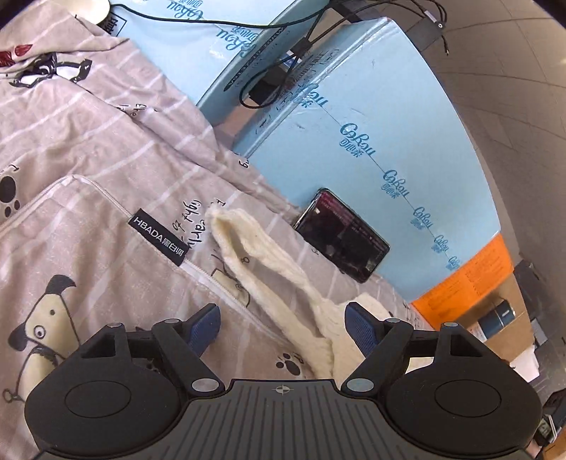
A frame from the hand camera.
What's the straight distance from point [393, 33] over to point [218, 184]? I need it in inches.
About 10 in apart.
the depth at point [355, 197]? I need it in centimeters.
Depth: 34 cm.
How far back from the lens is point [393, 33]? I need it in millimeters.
Looks like 203 mm.
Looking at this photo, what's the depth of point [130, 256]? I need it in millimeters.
Estimated at 136 mm.
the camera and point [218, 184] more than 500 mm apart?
No
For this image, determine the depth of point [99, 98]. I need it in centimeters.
I'd say 18 cm.
